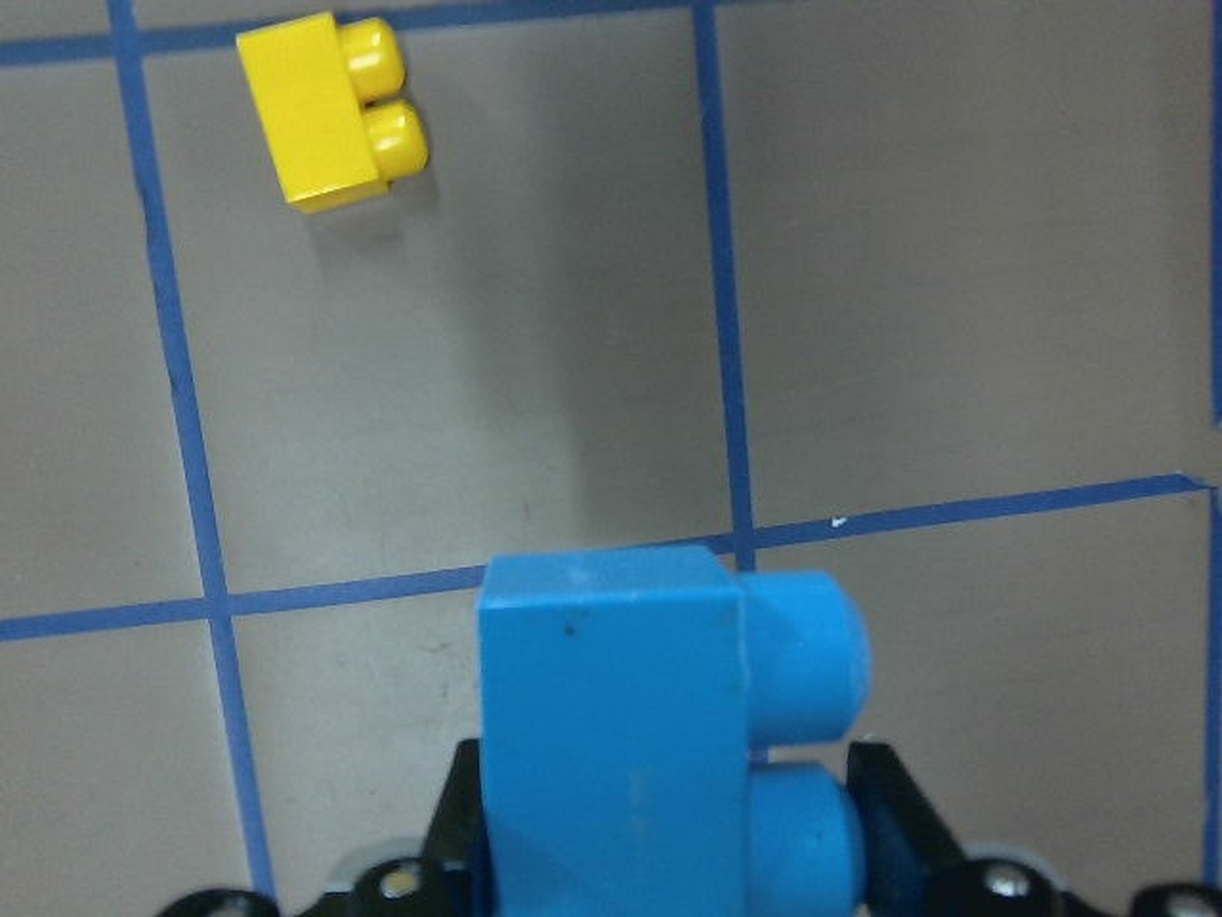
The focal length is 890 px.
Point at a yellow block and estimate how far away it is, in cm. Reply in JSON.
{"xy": [327, 113], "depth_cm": 34.8}
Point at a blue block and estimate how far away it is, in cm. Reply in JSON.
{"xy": [621, 734], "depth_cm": 12.1}
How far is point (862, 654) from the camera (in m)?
0.131
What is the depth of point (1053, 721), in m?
0.445
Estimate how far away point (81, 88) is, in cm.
36.2
